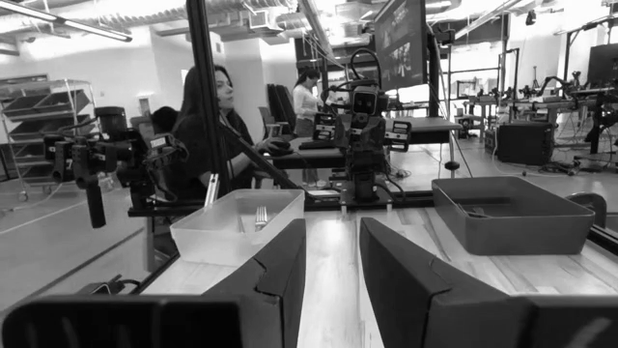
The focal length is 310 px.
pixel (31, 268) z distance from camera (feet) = 8
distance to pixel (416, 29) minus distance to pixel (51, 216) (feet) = -8
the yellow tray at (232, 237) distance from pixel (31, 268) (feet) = 9
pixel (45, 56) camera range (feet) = 15
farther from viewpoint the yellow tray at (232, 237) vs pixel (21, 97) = pixel (21, 97)
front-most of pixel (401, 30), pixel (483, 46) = pixel (401, 30)
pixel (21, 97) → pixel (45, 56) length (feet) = 2
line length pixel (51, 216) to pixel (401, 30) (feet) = 14
